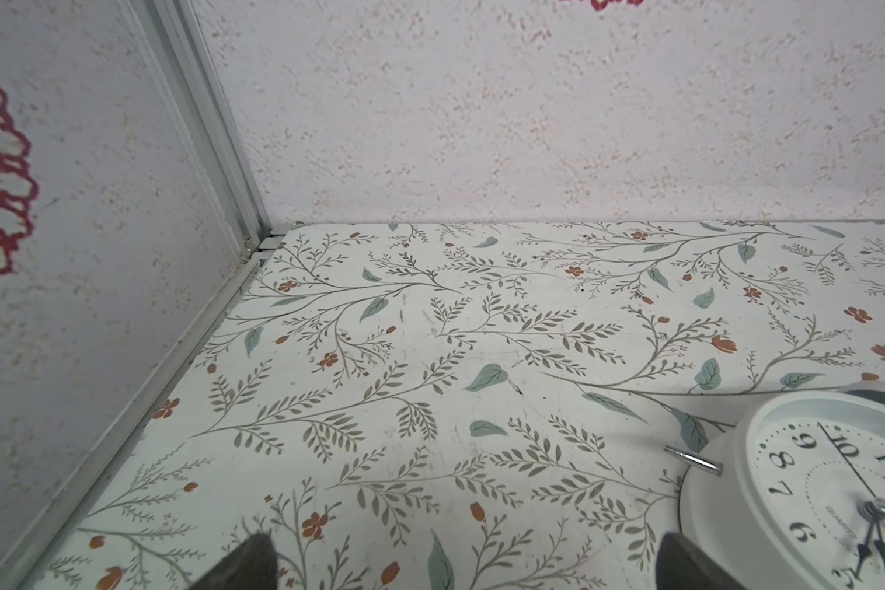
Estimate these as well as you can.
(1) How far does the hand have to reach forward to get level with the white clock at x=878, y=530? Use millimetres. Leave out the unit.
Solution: 40
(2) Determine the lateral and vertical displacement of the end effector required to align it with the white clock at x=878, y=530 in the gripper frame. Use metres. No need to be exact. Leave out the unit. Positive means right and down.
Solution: 0.16, 0.04
